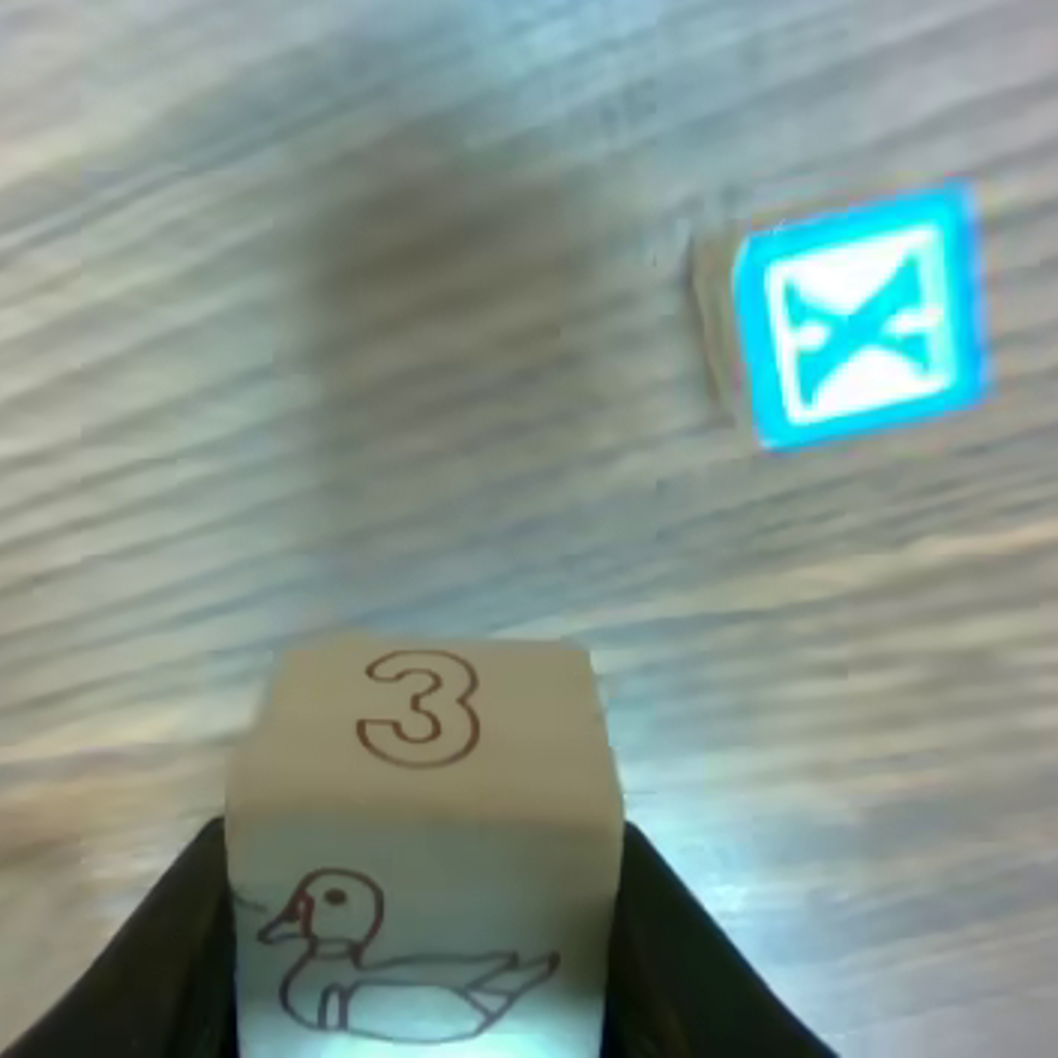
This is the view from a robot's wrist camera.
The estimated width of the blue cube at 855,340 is 0.03 meters.
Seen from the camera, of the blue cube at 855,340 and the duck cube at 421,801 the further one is the blue cube.
